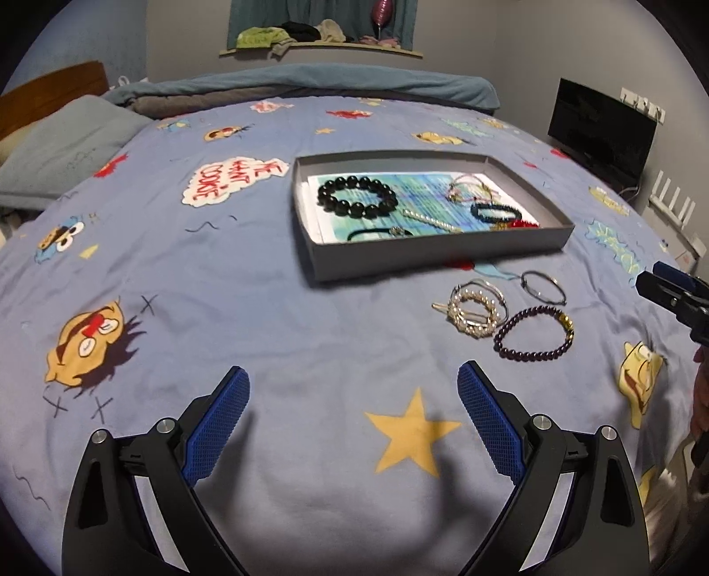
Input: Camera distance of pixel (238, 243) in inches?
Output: 9.1 inches
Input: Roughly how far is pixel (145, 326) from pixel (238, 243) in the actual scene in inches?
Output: 4.4 inches
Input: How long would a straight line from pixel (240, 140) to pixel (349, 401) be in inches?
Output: 21.0 inches
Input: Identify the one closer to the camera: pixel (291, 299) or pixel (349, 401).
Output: pixel (349, 401)
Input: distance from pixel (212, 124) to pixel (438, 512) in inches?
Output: 33.8 inches
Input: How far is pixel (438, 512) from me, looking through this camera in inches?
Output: 3.8 inches
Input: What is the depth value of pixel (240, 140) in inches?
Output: 17.9 inches
